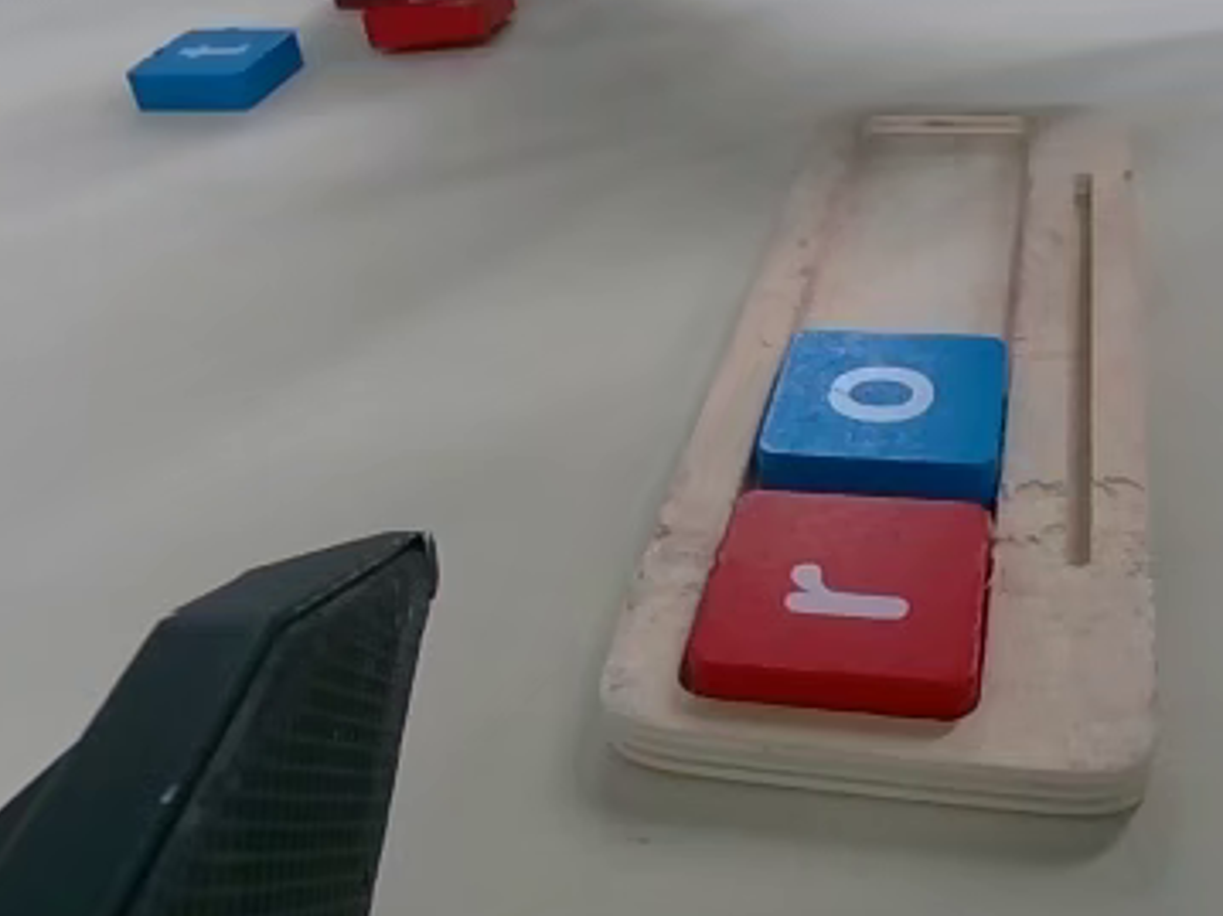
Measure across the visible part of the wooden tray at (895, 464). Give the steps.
Actual span ~ 5.7 cm
Opposite edges: (683, 464), (1146, 464)
Span in the image = 1146 - 683 = 463 px
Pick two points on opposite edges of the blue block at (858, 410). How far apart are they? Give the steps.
Actual span ~ 2.9 cm
Opposite edges: (770, 405), (1001, 420)
Span in the image = sqrt((1001 - 770)**2 + (420 - 405)**2) = 231 px
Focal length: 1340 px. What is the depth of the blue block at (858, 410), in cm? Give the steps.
Distance = focal length * actual span / span in the image = 1340 * 2.9 / 231 = 16.8 cm
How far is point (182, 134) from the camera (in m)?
0.290
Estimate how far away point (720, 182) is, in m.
0.249
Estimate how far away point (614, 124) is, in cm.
27.4
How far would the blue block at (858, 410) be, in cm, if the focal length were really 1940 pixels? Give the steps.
Distance = focal length * actual span / span in the image = 1940 * 2.9 / 231 = 24.4 cm
